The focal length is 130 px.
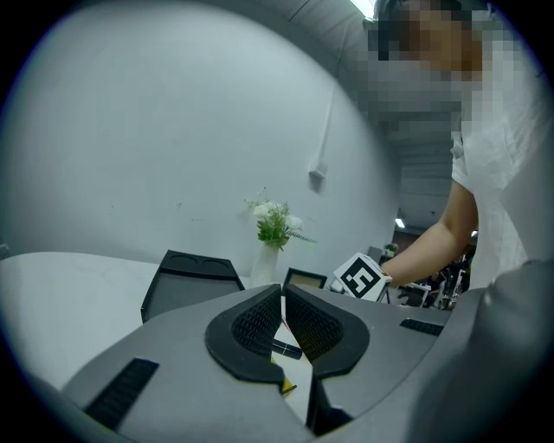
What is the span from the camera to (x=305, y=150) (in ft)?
1.987

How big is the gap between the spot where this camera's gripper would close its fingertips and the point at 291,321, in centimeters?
3.4

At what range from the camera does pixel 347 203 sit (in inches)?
33.47

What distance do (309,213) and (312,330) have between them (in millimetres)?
624

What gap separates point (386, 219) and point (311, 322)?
191.0cm

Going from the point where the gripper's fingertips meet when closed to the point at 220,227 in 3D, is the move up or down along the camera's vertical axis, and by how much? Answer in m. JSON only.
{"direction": "up", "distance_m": 0.032}

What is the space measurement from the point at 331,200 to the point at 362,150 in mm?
608

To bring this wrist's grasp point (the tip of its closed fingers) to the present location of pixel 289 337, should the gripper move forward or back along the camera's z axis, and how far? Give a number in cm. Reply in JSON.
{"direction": "forward", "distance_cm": 15.4}

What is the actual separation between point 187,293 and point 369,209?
52.94 inches

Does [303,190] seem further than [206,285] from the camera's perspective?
Yes

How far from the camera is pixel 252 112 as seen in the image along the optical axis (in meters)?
0.443

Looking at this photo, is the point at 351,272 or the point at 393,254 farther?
the point at 393,254

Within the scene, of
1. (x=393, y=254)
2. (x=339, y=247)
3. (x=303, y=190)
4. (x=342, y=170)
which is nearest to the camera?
(x=303, y=190)

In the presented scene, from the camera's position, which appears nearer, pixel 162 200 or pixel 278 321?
pixel 278 321

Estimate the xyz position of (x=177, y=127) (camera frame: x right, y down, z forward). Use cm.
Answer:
(-34.9, -32.0, 32.1)

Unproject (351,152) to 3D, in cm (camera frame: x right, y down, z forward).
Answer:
(51.6, -49.7, 81.4)

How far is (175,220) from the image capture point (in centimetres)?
37.0

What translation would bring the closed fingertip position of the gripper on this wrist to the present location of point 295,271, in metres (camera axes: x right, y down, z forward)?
(0.049, 0.123, 0.333)

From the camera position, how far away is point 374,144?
103.8 centimetres

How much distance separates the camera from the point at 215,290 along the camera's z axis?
26.3cm

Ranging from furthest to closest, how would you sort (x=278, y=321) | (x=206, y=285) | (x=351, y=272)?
(x=206, y=285) → (x=351, y=272) → (x=278, y=321)

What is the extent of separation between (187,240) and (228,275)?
0.210 m

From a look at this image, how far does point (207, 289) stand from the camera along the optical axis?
0.254 meters

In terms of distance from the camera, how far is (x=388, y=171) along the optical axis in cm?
131.3

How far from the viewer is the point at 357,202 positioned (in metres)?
0.928

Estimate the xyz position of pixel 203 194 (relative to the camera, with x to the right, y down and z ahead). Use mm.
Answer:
(-260, -94, 410)

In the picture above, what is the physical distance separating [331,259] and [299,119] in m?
0.860
